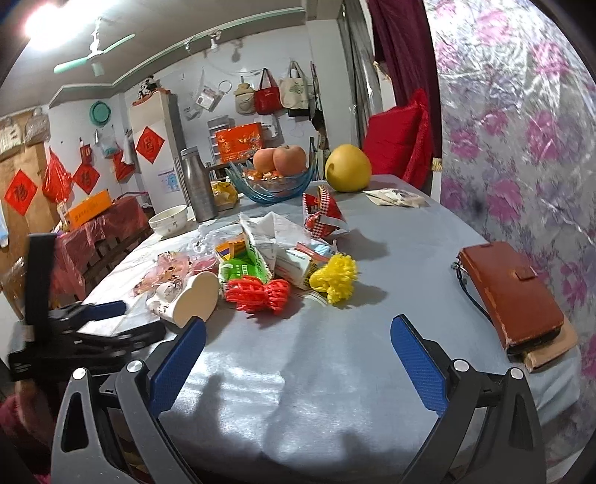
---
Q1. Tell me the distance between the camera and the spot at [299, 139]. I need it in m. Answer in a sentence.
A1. The camera is separated from the spot at [299, 139] by 2.7 meters.

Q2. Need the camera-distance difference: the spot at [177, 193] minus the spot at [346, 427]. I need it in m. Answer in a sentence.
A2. With the spot at [346, 427] set to zero depth, the spot at [177, 193] sits at 2.6 meters.

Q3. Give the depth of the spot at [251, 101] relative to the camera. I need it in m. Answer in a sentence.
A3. The distance from the camera to the spot at [251, 101] is 2.4 meters.

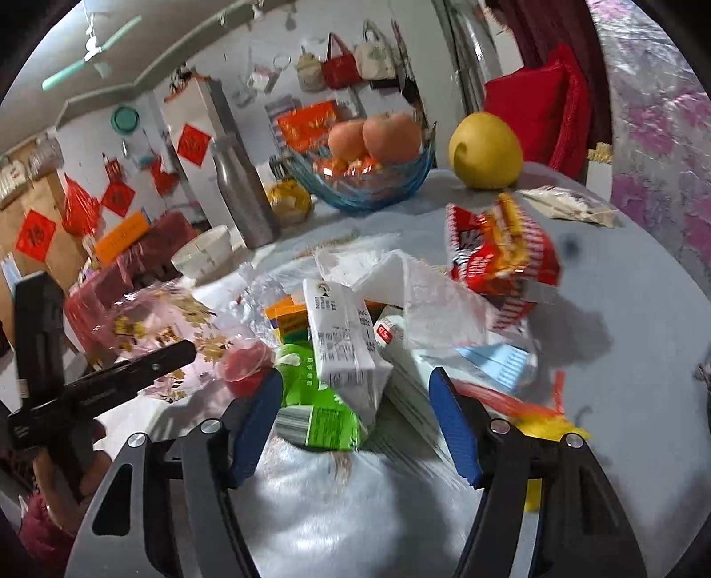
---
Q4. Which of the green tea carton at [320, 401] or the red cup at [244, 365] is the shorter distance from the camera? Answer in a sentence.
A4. When the green tea carton at [320, 401] and the red cup at [244, 365] are compared by distance to the camera, the closer is the green tea carton.

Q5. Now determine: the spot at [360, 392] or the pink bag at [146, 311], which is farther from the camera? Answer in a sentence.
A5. Between the pink bag at [146, 311] and the spot at [360, 392], the one that lies farther from the camera is the pink bag at [146, 311].

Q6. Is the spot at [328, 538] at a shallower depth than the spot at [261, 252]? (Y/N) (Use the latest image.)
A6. Y.

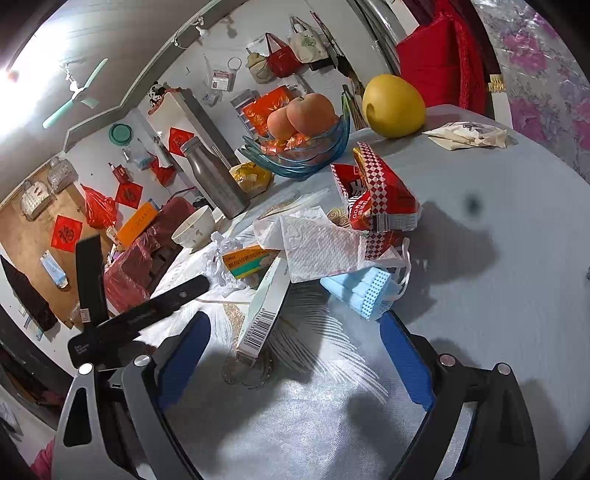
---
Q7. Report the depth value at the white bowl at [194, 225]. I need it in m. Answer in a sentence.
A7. The depth of the white bowl at [194, 225] is 0.4 meters.

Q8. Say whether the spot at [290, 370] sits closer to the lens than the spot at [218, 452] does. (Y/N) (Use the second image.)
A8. N.

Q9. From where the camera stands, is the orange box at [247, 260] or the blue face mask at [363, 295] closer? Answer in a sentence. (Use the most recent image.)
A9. Between the orange box at [247, 260] and the blue face mask at [363, 295], the one closer to the camera is the blue face mask.

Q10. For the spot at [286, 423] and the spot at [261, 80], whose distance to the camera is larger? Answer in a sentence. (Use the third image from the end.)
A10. Seen from the camera, of the spot at [286, 423] and the spot at [261, 80] the further one is the spot at [261, 80].

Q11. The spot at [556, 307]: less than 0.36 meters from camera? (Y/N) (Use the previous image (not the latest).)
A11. Y.

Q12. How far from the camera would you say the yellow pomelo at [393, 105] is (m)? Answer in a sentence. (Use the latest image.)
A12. The distance from the camera to the yellow pomelo at [393, 105] is 0.3 meters.

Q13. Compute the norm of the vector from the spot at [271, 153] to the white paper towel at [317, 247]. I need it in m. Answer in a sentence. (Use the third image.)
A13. The Euclidean distance from the spot at [271, 153] to the white paper towel at [317, 247] measures 0.3 meters.

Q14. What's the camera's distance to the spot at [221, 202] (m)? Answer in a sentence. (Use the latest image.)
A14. From where the picture was taken, the spot at [221, 202] is about 0.5 meters away.

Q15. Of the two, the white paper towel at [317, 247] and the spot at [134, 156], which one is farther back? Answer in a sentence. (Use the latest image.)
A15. Of the white paper towel at [317, 247] and the spot at [134, 156], the more distant from the viewpoint is the spot at [134, 156].

